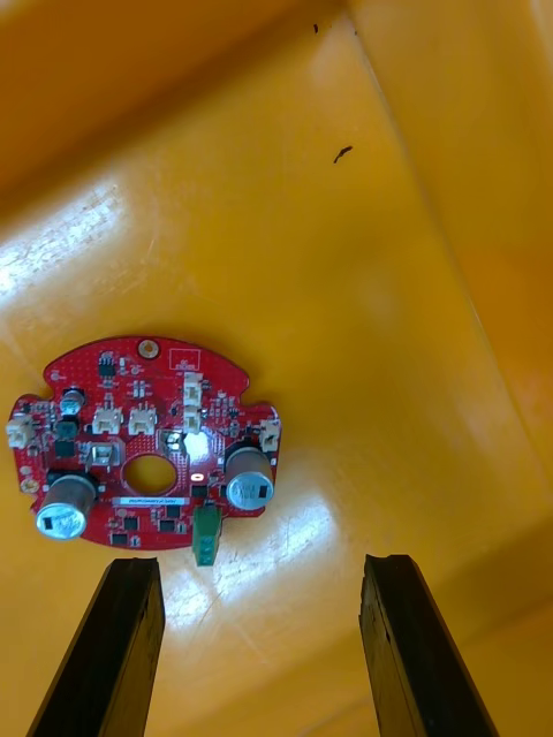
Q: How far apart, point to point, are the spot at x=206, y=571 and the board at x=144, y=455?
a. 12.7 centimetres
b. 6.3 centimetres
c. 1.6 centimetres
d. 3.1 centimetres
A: b.
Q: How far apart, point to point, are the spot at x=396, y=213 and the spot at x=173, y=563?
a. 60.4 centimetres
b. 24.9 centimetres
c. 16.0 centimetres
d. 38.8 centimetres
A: c.
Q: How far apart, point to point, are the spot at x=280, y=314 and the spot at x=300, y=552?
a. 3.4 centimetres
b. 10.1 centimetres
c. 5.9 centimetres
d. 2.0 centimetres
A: b.
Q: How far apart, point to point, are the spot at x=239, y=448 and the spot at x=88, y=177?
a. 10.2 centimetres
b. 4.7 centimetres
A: a.
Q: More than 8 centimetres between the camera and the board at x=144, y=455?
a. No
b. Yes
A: b.
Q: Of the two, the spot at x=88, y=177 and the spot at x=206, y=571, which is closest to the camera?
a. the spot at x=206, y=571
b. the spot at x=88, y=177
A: b.
